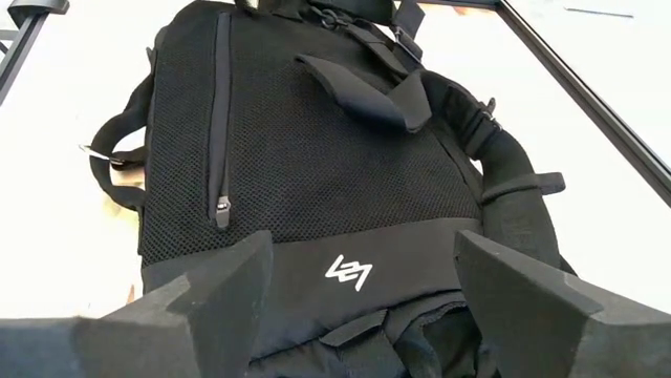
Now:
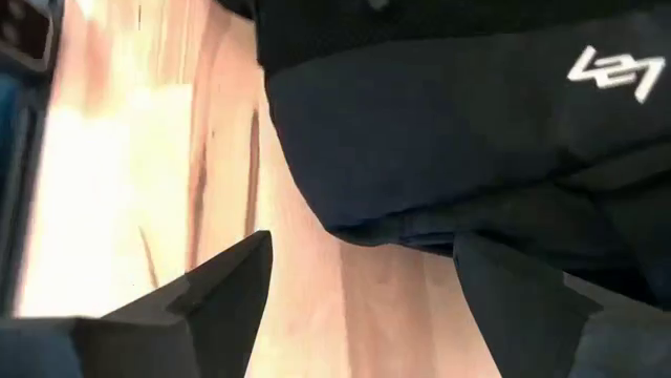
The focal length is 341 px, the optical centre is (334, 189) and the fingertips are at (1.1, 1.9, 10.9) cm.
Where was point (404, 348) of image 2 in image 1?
out of view
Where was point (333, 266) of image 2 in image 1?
out of view
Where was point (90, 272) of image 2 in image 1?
out of view
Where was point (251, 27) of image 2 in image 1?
[135, 217]
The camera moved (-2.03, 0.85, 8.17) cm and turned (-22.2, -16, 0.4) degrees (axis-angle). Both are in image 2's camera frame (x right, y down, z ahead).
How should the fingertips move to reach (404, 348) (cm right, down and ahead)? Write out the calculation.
Match in image 1: out of view, so can't triangulate
Depth ~ 17.6 cm
Right of the camera = (x - centre x) * depth / focal length = (404 - 334) * 17.6 / 341 = 3.6 cm
Down from the camera = (y - centre y) * depth / focal length = (348 - 189) * 17.6 / 341 = 8.2 cm
Offset = (right, down, depth) - fingertips = (3.6, 8.2, 17.6) - (1.1, 1.9, 10.9) = (2.5, 6.3, 6.7) cm
Would closing now pinch that exact spot? no
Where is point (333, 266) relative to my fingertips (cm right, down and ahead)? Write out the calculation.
Match in image 1: out of view, so can't triangulate
Depth ~ 18.8 cm
Right of the camera = (x - centre x) * depth / focal length = (333 - 334) * 18.8 / 341 = -0.1 cm
Down from the camera = (y - centre y) * depth / focal length = (266 - 189) * 18.8 / 341 = 4.2 cm
Offset = (right, down, depth) - fingertips = (-0.1, 4.2, 18.8) - (1.1, 1.9, 10.9) = (-1.2, 2.3, 7.9) cm
Would closing now pinch that exact spot? no
